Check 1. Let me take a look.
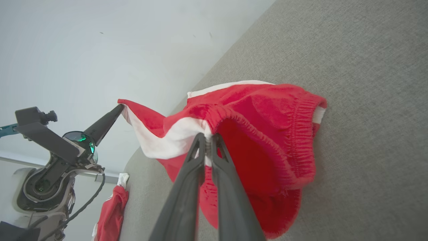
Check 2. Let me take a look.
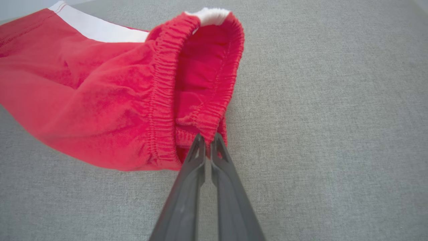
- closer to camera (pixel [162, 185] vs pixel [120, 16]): pixel [162, 185]
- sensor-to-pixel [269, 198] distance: 13.1 centimetres
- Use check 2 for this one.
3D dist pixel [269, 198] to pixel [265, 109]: 7.7 centimetres
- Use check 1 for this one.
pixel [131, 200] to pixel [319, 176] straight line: 48.4 centimetres
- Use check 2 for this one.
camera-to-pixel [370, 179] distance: 13.0 centimetres
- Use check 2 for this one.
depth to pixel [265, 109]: 15.7 centimetres
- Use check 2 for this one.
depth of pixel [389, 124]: 14.6 centimetres
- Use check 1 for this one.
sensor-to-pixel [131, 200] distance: 45.4 centimetres
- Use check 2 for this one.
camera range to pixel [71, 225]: 13.4 centimetres
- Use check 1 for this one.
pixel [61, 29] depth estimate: 41.9 centimetres
